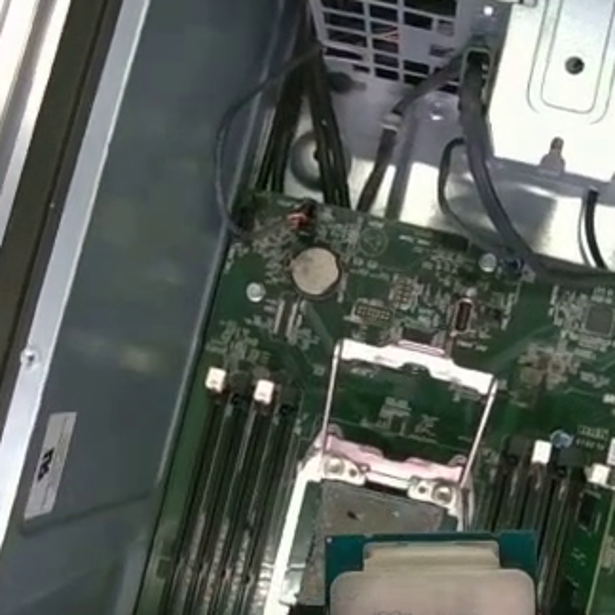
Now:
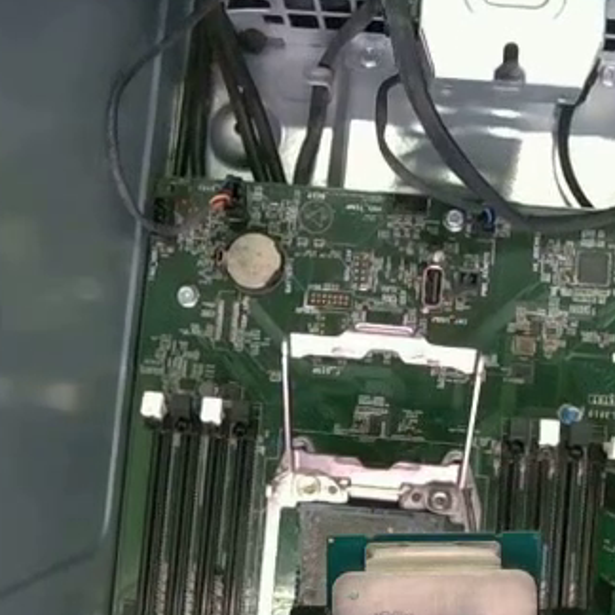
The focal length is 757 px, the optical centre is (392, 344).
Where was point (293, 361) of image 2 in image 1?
[341, 362]
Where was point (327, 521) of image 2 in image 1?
[344, 498]
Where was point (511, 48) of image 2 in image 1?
[558, 141]
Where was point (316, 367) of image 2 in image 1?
[354, 368]
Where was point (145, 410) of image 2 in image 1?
[208, 383]
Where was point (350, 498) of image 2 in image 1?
[367, 481]
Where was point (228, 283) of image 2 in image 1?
[291, 287]
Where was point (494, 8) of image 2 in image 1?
[549, 108]
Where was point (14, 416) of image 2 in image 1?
[119, 374]
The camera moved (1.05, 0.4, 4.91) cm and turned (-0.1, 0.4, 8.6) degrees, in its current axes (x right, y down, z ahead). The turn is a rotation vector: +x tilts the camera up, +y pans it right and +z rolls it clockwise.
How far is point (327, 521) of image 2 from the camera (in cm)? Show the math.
Match in image 1: (344, 498)
Lens distortion: small
With the camera's turn undone = (344, 498) rotated by (0.1, -0.4, -8.6) degrees = (362, 503)
Parallax in x = 362 - 327 = 35 px
Pixels from centre = 362 - 392 = -30 px
Depth = (focal length * move right - pixels from centre * move ahead) / parallax = (757 * 1.05 - (-30) * 4.91) / 35 = (794.85 - (-147.3)) / 35 = 942.15 / 35 = 26.9 cm
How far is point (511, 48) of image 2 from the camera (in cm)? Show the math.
Match in image 1: (558, 141)
Lens distortion: small
With the camera's turn undone = (558, 141) rotated by (0.1, -0.4, -8.6) degrees = (520, 118)
Parallax in y = 118 - 48 = 70 px
Pixels from centre = 118 - 344 = -226 px
Depth = (focal length * move down - pixels from centre * move ahead) / parallax = (757 * 0.4 - (-226) * 4.91) / 70 = (302.8 - (-1109.66)) / 70 = 1412.46 / 70 = 20.2 cm
